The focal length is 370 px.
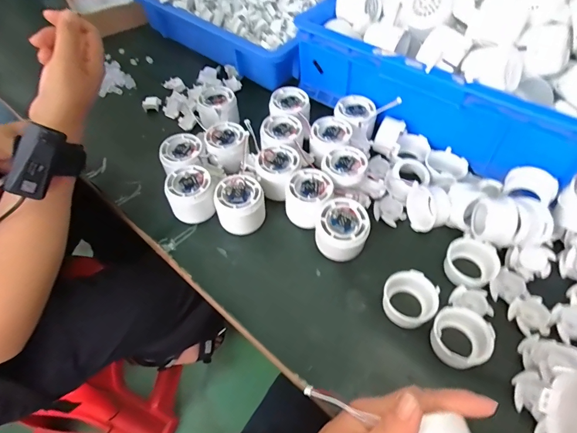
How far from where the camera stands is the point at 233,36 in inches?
23.01

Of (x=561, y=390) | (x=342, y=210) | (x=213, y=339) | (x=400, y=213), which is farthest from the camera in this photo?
(x=213, y=339)

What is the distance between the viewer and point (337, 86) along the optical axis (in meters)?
0.568

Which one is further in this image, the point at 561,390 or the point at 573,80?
the point at 573,80

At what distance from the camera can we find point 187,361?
90.3cm

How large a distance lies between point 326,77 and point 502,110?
25.7cm

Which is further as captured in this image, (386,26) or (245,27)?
(245,27)

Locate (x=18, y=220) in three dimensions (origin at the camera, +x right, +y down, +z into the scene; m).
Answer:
(-0.261, 0.004, 0.356)

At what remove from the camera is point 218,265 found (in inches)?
16.97

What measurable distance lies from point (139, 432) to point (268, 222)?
0.747m

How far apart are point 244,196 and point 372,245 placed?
168mm

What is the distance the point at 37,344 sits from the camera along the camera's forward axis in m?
0.546

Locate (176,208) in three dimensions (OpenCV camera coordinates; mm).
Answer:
(-140, -10, 458)

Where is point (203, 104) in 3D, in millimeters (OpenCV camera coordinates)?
(-126, -165, 543)

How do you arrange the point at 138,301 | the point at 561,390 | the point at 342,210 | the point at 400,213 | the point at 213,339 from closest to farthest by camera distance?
the point at 561,390 < the point at 342,210 < the point at 400,213 < the point at 138,301 < the point at 213,339

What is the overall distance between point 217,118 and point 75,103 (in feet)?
0.607

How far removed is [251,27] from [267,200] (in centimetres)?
34.4

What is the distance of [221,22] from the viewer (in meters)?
0.629

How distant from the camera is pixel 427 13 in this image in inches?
17.75

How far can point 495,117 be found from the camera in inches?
17.18

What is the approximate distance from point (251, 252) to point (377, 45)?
12.30 inches

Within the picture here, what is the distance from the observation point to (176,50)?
2.386ft

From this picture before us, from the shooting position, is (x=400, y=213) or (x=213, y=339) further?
(x=213, y=339)
